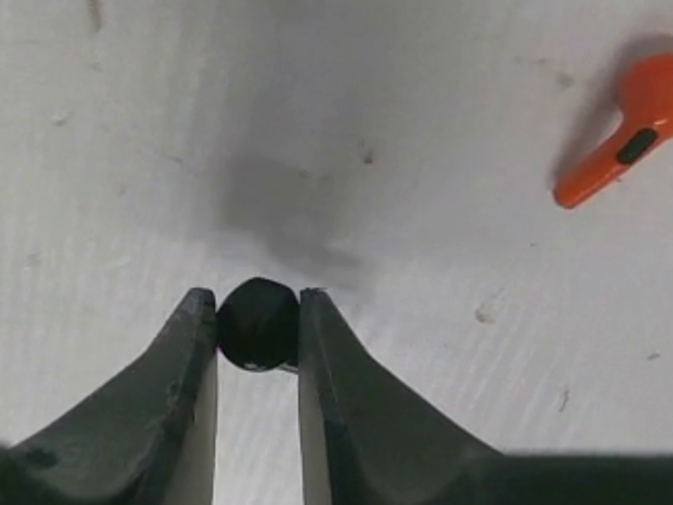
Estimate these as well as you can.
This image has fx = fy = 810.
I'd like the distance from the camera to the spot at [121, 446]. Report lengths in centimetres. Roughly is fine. 8
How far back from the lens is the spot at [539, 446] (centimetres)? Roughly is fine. 19
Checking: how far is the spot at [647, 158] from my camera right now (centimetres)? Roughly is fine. 15
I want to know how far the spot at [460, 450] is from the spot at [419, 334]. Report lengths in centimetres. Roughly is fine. 9
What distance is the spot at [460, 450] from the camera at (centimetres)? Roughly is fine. 8
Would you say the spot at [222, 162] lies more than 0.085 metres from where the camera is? yes
